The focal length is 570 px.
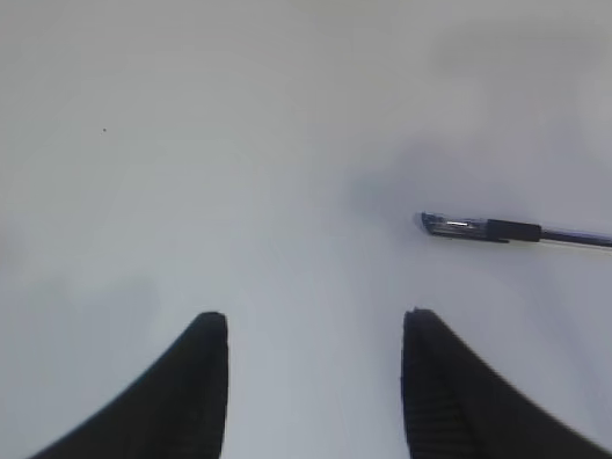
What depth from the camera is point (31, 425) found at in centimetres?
32.7

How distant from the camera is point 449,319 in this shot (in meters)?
0.329

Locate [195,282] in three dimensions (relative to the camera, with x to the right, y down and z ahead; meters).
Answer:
(-0.066, 0.031, 0.344)

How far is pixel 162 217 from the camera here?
35.5 centimetres

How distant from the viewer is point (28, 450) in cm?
32.4

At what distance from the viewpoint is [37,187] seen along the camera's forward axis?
0.365m

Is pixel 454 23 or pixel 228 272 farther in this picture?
pixel 454 23

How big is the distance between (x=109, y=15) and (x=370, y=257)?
249mm

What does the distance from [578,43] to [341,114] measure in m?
0.162

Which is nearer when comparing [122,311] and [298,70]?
[122,311]

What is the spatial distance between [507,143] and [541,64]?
61 millimetres

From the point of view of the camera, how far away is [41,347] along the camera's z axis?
339 millimetres

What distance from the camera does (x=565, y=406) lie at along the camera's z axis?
1.030 feet

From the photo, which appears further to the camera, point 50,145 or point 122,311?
point 50,145

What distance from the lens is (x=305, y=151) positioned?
36.1 centimetres

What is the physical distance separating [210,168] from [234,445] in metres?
0.164

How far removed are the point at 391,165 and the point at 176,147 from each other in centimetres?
13.8

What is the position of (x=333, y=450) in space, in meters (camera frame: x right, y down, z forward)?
(0.015, 0.118, 0.315)

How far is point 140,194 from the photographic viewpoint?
36.0 cm

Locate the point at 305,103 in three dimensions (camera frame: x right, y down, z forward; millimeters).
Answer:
(0, -83, 370)
